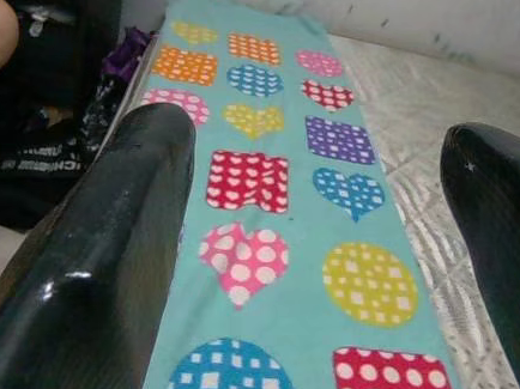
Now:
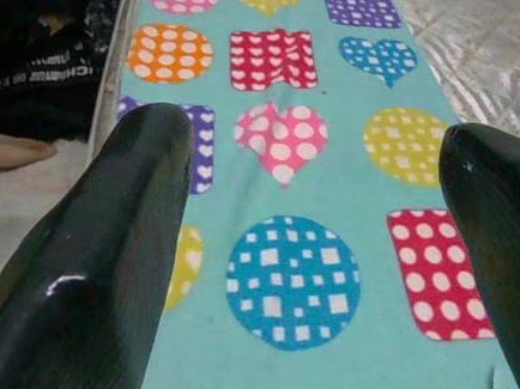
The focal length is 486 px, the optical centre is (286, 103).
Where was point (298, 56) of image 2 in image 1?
[273, 181]
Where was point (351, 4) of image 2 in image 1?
[331, 137]
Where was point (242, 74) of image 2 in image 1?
[217, 192]
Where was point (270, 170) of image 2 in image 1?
[227, 290]
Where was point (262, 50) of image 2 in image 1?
[240, 171]
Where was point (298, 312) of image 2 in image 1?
out of view
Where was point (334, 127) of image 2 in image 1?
[296, 254]
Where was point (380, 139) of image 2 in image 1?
[338, 272]
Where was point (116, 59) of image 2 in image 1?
hidden
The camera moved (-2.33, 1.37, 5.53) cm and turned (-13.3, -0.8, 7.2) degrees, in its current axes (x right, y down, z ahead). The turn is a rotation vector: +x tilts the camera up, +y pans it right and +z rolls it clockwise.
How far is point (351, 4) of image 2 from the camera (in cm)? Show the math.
Same point in image 1: (331, 137)
Lens distortion: small
Without the rotation = (331, 137) rotated by (13.3, 0.8, -7.2) degrees = (335, 17)
Shift in x = 335 - 351 = -16 px
Pixels from centre = 335 - 286 = 49 px
Depth = (focal length · move right - pixels from centre · move ahead) / shift = (486 · (-2.33) - 49 · 5.53) / (-16) = (-1132.38 - 270.97) / (-16) = -1403.35 / (-16) = 87.7 cm
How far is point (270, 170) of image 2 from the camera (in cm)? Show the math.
Same point in image 1: (227, 290)
Lens distortion: small
Without the rotation = (227, 290) rotated by (13.3, 0.8, -7.2) degrees = (253, 174)
Shift in x = 253 - 270 = -17 px
Pixels from centre = 253 - 286 = -33 px
Depth = (focal length · move right - pixels from centre · move ahead) / shift = (486 · (-2.33) - (-33) · 5.53) / (-17) = (-1132.38 - (-182.49)) / (-17) = -949.89 / (-17) = 55.9 cm
